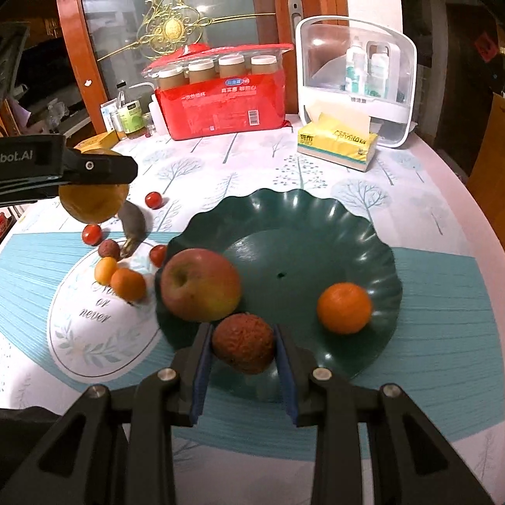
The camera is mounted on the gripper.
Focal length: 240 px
- With equal real widths, which would appear narrower in the image: the tangerine at pixel (344, 308) or the dark banana?
= the dark banana
- Suppose two grippers wait at opposite side edges of the image. Which one, right or left, has the longer reach to the dark banana?
= right
- Advising a photographer using on-camera flash on two matching objects: which risks being overexposed, the rough red-brown lychee or the apple?
= the rough red-brown lychee
- Pulled directly away from the camera, would the tangerine at pixel (344, 308) lead the way ahead of the dark banana?
= no
- Compared with the rough red-brown lychee, does the dark banana have more room between it and the photo's top edge?
= no
- If you cropped inward from the left edge of this photo, which would be cut off first, the apple or the tangerine at pixel (344, 308)?
= the apple
